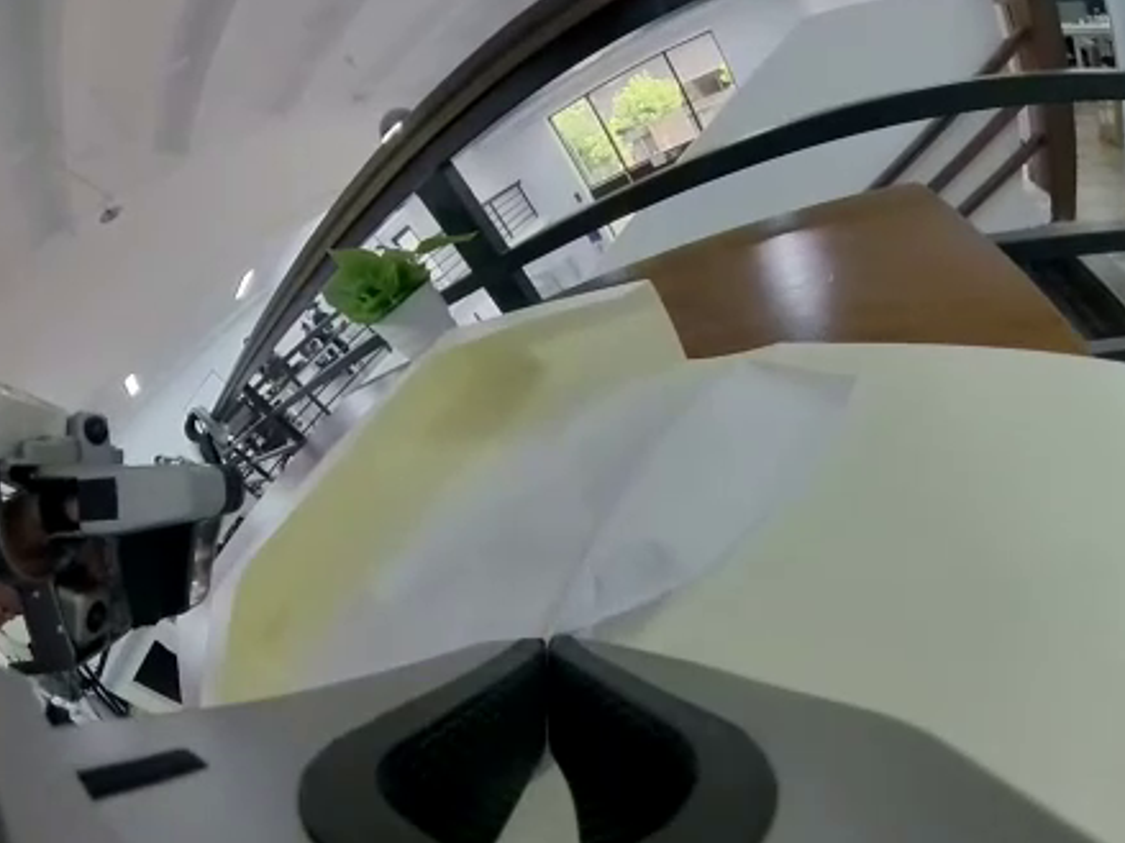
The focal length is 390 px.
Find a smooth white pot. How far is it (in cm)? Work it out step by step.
Pixel: (421, 316)
Edges: (391, 345), (443, 303)
Size in the image = √((443 - 391)² + (345 - 303)²) = 67 px
True size ≈ 8.7 cm
Distance = focal length · true size / size in the image = 390 · 8.7 / 67 = 50.6 cm
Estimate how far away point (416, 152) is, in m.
0.417
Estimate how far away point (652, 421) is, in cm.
19.5
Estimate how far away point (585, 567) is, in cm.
15.8
